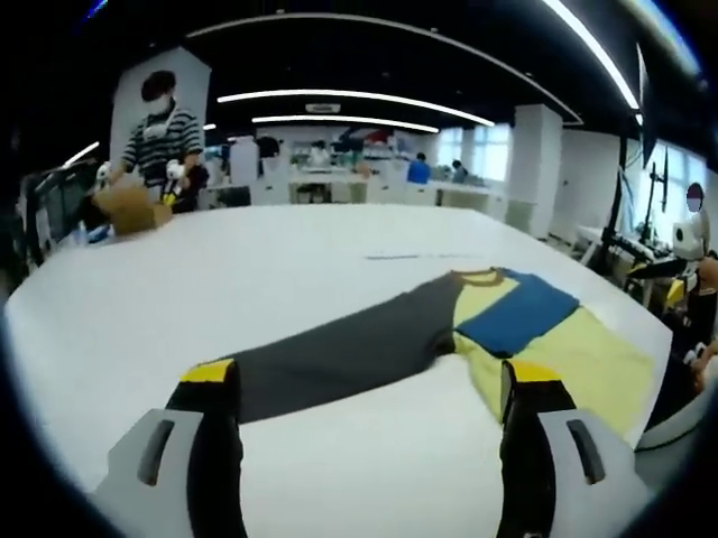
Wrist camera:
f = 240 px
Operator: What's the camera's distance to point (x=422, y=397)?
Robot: Depth: 20.9 cm.
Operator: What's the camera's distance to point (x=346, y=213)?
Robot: Depth: 90.5 cm.
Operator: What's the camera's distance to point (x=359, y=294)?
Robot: Depth: 38.5 cm.
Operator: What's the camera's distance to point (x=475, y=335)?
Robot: Depth: 29.0 cm.
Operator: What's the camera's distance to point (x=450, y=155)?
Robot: Depth: 547.4 cm.
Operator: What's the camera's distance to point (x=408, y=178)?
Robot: Depth: 258.7 cm.
